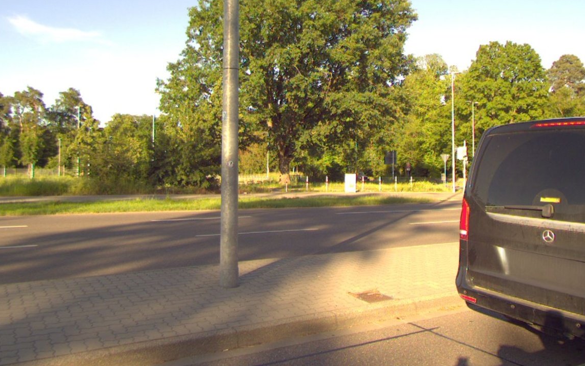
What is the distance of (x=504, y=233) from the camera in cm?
392

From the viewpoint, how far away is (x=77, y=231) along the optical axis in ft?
33.2

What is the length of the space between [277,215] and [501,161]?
10097 millimetres

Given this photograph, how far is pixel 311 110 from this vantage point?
50594 mm

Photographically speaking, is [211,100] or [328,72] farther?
[328,72]

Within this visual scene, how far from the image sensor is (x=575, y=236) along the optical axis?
3531 mm

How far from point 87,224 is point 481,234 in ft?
31.1

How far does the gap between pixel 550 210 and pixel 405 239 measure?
597cm

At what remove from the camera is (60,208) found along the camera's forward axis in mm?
15455

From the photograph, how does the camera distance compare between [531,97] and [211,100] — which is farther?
[531,97]

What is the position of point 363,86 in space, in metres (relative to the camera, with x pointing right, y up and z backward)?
(5.64, 7.45, -40.32)

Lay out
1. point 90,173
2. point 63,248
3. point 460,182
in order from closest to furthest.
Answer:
1. point 460,182
2. point 63,248
3. point 90,173

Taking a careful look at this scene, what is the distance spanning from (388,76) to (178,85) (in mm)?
16958

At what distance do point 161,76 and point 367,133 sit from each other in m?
18.6

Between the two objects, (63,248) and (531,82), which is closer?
(63,248)

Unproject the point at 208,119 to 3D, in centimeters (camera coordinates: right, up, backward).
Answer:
(-455, 328, -2702)

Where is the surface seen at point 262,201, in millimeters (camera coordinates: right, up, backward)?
(-1174, -678, -19214)

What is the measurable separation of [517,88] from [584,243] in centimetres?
7950

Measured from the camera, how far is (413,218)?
13.7 metres

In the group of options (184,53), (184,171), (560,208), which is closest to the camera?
(560,208)

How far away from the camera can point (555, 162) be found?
3708 millimetres

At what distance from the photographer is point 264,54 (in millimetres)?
37103

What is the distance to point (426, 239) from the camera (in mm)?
8867
